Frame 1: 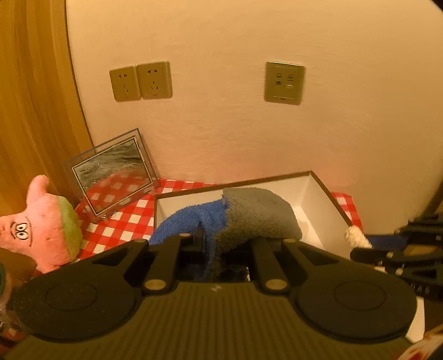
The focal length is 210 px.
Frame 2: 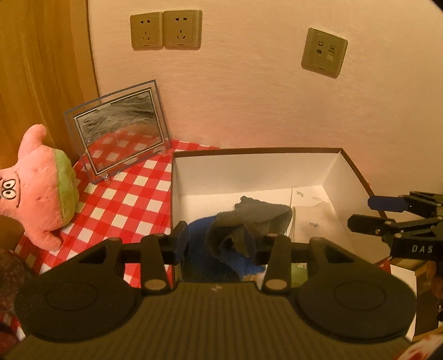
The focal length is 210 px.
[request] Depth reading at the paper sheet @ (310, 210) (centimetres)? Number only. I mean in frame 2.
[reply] 38.4
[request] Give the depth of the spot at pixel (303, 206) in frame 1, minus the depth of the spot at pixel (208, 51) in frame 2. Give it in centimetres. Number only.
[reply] 10.5
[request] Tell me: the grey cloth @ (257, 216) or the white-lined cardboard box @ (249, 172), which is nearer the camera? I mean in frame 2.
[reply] grey cloth
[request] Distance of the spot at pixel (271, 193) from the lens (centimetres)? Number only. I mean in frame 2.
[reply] 42.8
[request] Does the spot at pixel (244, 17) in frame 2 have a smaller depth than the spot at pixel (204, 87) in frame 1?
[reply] Yes.
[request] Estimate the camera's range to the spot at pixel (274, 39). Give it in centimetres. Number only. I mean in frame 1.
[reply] 33.9
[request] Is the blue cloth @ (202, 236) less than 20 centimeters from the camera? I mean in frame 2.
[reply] No.
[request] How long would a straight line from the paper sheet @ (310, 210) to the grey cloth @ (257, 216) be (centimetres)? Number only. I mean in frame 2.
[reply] 13.5
